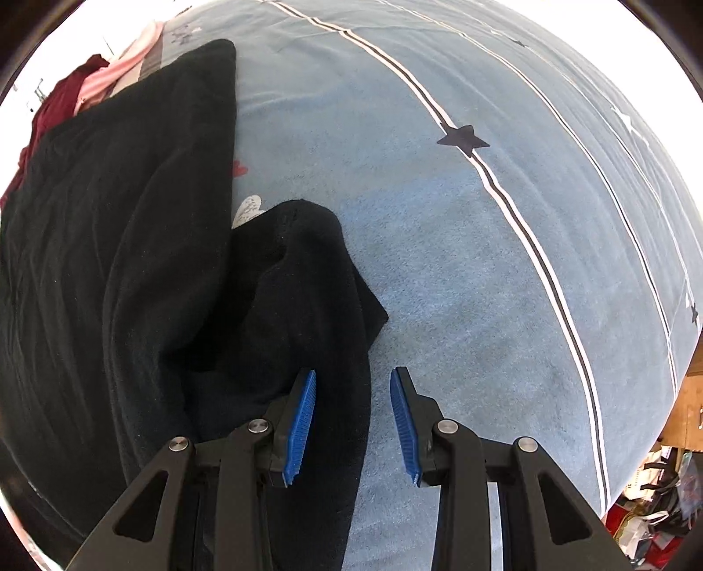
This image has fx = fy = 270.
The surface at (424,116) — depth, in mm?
Roughly 198 mm
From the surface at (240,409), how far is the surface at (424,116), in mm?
Roughly 269 mm
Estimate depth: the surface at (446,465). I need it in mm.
Roughly 64 mm
